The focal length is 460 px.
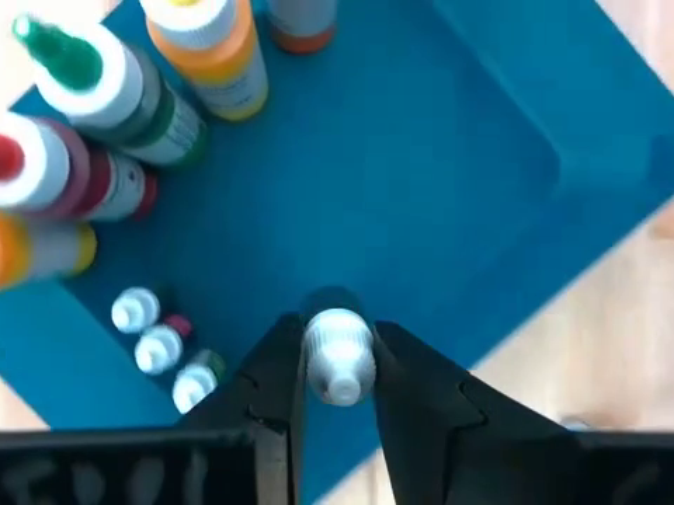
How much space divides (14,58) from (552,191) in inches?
10.82

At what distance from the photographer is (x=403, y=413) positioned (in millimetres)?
86

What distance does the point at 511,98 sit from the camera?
0.761 ft

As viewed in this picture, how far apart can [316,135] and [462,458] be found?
0.184 meters

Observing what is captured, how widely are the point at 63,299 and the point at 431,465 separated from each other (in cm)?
20.8

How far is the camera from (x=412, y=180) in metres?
0.231

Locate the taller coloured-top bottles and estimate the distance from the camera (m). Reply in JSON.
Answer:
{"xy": [75, 156], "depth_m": 0.140}

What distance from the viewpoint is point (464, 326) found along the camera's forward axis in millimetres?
200

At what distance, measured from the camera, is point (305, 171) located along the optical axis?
0.226 metres

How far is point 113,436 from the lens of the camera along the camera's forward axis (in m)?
0.034

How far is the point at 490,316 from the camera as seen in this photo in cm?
18.8

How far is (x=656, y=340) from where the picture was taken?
25.0cm

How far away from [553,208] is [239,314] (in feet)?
0.542

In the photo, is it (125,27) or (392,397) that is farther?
(125,27)

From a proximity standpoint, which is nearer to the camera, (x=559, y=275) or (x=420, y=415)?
(x=420, y=415)

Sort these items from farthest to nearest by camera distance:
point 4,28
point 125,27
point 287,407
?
1. point 4,28
2. point 125,27
3. point 287,407

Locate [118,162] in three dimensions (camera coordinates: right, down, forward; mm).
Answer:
(-85, -35, 170)

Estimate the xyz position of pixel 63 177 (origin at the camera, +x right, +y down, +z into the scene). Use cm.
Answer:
(-8.6, -2.4, 13.6)
